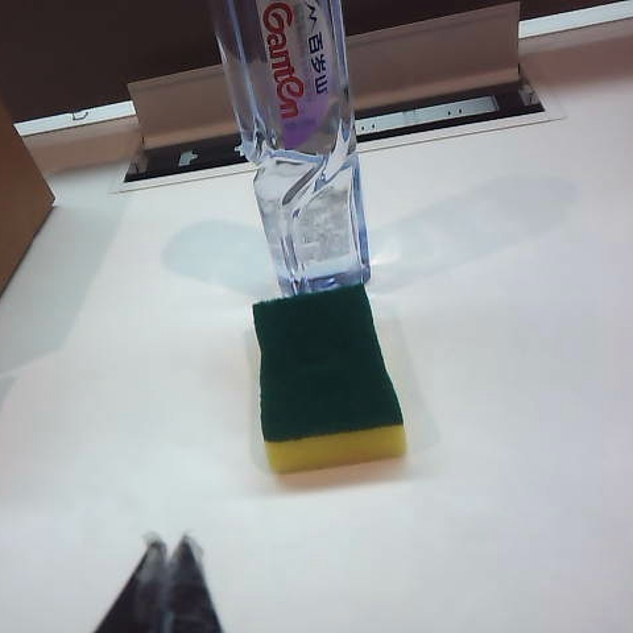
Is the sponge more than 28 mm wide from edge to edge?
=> yep
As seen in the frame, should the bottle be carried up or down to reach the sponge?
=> down
